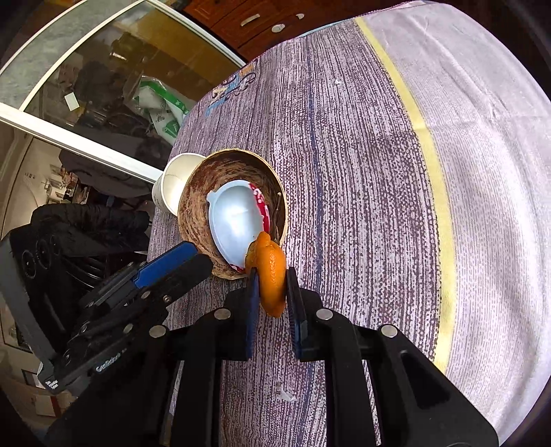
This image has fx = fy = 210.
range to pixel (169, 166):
8 in.
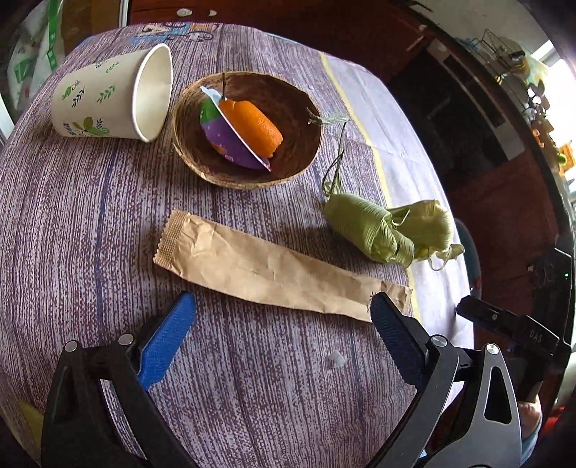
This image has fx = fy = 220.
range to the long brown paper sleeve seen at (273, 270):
5 in.
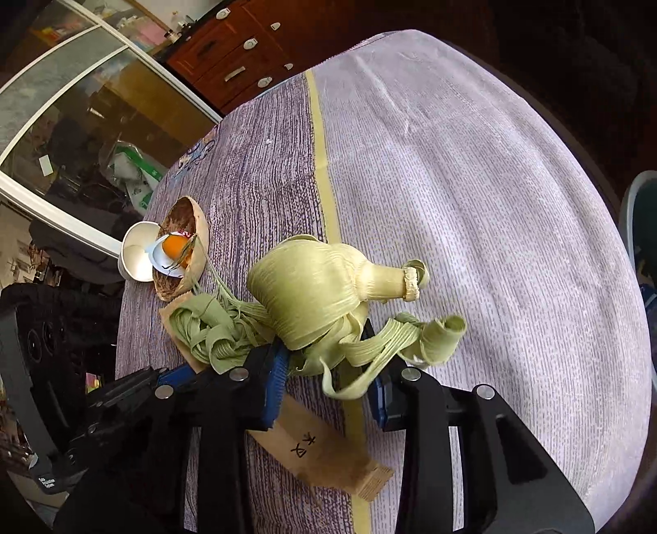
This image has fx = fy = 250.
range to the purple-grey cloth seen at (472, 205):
5 in.
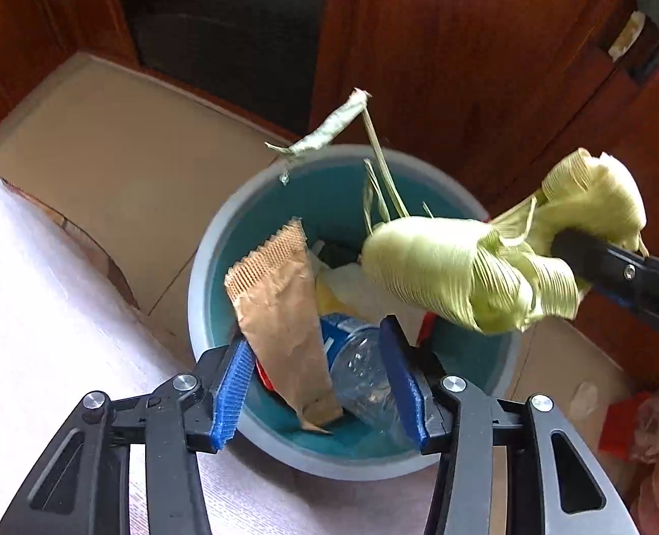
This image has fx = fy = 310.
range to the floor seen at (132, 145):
26 in.
